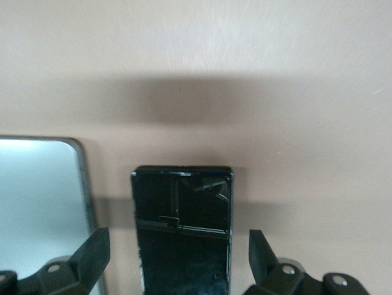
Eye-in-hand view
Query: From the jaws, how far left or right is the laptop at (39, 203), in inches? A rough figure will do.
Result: left: 4 inches
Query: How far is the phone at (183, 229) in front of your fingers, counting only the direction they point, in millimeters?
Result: 7 millimeters
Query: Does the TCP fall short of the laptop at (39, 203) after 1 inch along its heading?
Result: no
